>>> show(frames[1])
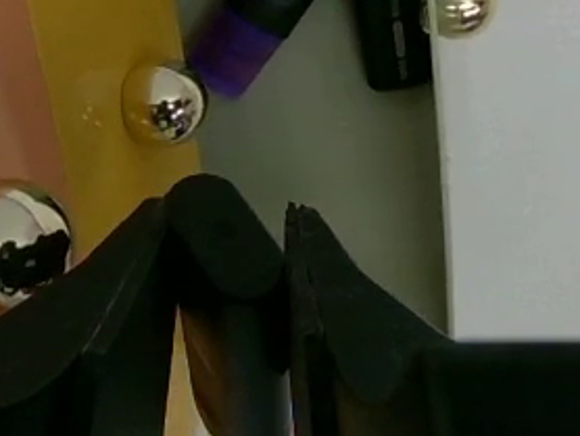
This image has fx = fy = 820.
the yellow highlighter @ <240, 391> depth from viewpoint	0.145 meters
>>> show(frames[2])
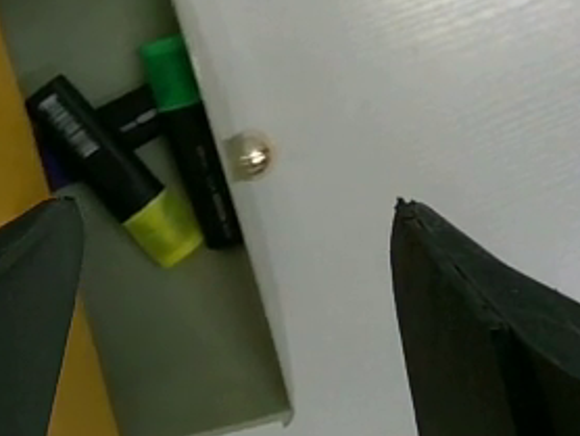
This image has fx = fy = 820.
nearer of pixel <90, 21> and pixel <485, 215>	pixel <90, 21>
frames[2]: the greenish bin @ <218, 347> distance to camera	0.390 meters
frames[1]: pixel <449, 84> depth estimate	0.328 meters
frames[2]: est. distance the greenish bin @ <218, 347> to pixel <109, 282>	0.065 meters
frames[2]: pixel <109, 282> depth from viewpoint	0.408 meters
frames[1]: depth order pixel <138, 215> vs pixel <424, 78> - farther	pixel <424, 78>
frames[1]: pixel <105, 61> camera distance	0.190 meters
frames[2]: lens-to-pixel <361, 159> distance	0.426 meters
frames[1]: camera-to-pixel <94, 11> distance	0.185 meters
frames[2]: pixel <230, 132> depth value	0.424 meters
